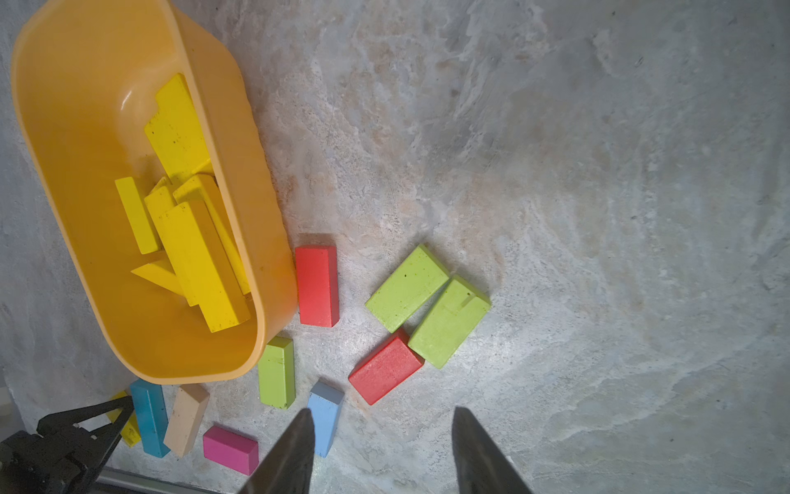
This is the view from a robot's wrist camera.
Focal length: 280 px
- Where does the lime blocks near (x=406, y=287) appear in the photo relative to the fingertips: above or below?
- Above
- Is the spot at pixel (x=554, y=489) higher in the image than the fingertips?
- No
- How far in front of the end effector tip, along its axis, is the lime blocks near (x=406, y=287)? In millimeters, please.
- 106 mm
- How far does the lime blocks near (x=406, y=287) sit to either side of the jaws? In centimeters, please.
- Right by 1.3 cm
